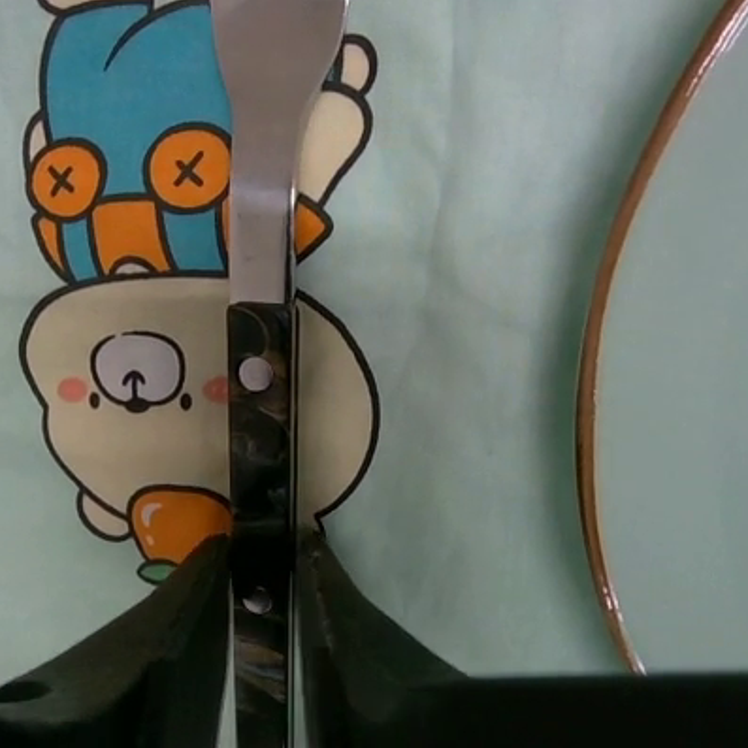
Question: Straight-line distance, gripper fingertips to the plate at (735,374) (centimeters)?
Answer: approximately 8.9cm

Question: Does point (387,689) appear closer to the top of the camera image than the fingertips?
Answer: no

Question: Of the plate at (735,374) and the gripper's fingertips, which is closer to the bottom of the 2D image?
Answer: the gripper's fingertips

